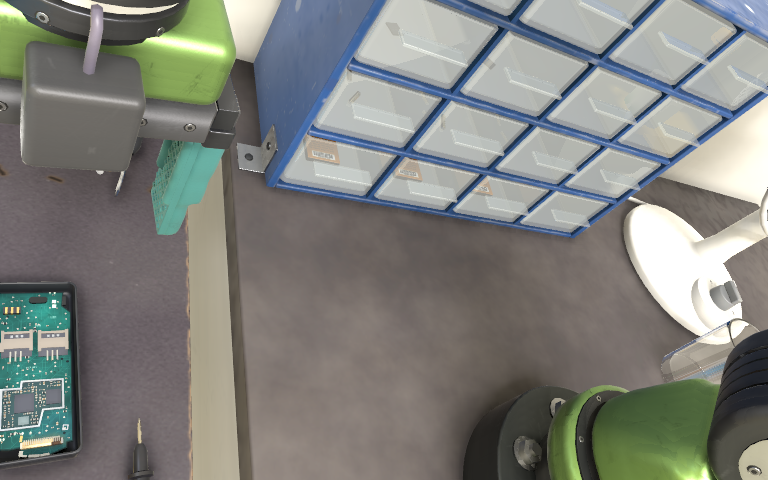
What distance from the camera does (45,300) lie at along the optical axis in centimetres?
36.7

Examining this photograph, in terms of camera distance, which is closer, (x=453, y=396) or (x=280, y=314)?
(x=280, y=314)

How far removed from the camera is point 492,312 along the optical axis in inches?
22.67

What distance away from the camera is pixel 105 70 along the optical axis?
0.177 meters

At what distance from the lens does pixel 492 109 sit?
0.485m

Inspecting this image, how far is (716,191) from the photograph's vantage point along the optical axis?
1.035 metres

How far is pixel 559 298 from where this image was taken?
0.642m

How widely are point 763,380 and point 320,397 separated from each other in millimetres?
284

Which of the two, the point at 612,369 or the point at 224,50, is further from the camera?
the point at 612,369

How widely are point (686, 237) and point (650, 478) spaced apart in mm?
530

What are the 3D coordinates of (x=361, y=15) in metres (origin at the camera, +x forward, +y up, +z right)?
(0.388, 0.151, -0.015)

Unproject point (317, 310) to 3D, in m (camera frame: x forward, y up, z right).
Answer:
(0.474, -0.058, -0.054)

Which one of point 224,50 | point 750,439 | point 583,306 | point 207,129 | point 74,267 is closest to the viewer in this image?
point 224,50

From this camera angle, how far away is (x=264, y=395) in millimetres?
412

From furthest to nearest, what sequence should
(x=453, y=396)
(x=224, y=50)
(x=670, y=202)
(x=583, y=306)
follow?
(x=670, y=202)
(x=583, y=306)
(x=453, y=396)
(x=224, y=50)

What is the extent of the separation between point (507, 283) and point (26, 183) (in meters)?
0.441

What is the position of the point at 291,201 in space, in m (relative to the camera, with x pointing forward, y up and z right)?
(0.522, 0.035, -0.083)

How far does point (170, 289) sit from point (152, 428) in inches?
3.94

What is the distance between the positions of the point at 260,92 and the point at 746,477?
486 millimetres

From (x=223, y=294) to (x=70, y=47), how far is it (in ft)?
1.197

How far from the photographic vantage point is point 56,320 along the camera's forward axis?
1.198 ft

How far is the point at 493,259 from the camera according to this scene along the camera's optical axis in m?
0.621

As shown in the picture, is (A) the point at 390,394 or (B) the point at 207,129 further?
(A) the point at 390,394
